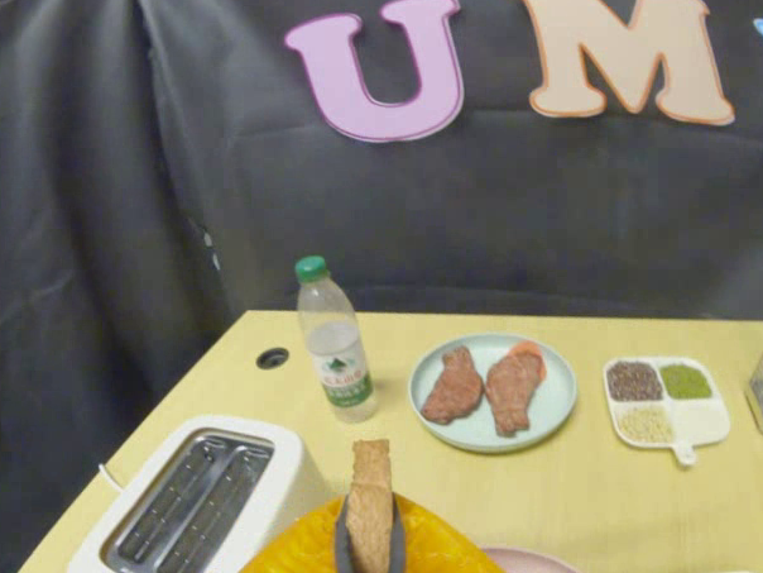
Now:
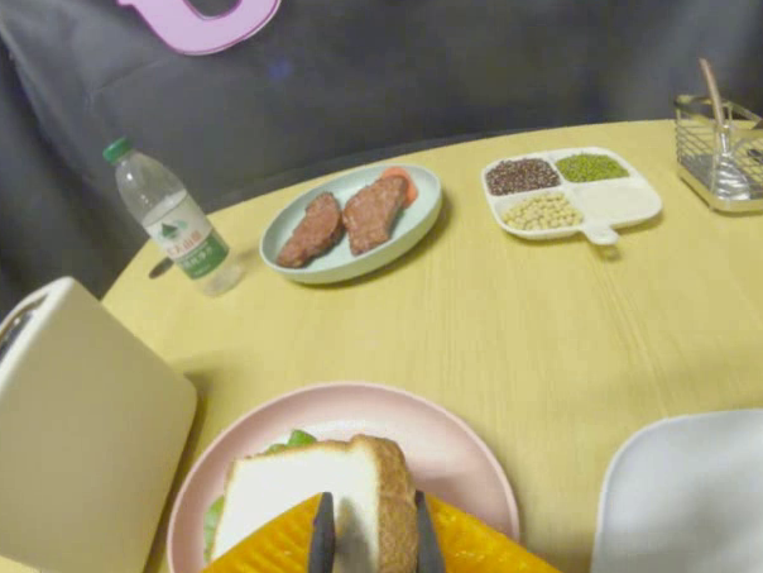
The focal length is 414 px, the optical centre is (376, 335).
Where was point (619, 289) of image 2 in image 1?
[685, 497]
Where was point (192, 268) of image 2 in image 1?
[341, 398]
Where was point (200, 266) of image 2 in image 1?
[350, 399]
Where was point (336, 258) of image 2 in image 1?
[478, 426]
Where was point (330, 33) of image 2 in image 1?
[498, 170]
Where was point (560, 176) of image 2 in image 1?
[663, 389]
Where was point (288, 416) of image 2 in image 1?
hidden
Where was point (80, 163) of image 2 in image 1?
[195, 208]
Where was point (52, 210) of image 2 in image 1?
[150, 247]
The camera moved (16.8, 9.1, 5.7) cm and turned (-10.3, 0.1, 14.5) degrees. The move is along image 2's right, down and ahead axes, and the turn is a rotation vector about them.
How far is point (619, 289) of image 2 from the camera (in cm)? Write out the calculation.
Match in image 1: (685, 497)
Lens distortion: too large to triangulate
Depth by eye ≈ 27.4 cm
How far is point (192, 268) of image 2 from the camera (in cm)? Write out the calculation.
Match in image 1: (341, 398)
Lens distortion: too large to triangulate
Depth by eye ≈ 42.2 cm
